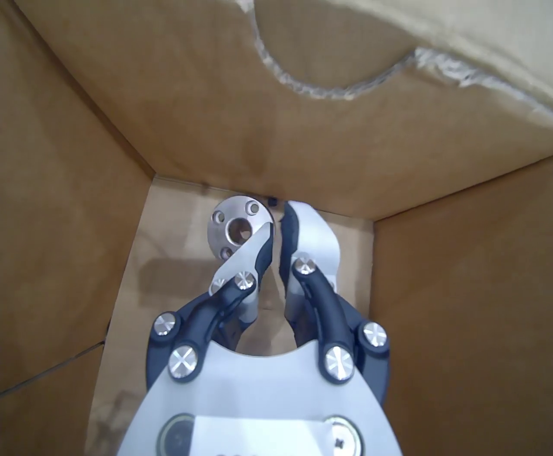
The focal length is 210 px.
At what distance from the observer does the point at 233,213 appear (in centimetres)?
15.1

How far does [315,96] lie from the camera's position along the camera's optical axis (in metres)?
0.08

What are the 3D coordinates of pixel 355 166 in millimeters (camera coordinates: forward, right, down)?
(120, 53, -34)

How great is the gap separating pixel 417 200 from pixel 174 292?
0.669 ft

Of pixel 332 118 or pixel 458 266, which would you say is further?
pixel 458 266

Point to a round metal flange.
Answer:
[231, 231]

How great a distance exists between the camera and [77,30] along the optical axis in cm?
6.6

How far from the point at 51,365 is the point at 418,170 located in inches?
9.01

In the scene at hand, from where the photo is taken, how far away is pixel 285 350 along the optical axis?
0.18 meters

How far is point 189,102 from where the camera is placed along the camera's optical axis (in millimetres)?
95

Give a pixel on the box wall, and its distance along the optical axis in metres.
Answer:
(302, 151), 0.117 metres

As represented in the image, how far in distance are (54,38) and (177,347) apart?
12.0cm

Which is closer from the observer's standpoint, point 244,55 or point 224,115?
point 244,55

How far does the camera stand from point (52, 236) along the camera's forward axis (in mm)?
93

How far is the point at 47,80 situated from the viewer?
7.4 cm

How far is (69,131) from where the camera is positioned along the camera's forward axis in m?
0.09

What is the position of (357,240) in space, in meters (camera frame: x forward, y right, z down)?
(0.200, 0.090, 0.016)

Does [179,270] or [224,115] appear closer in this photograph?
[224,115]

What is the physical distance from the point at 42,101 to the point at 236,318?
11.5 cm
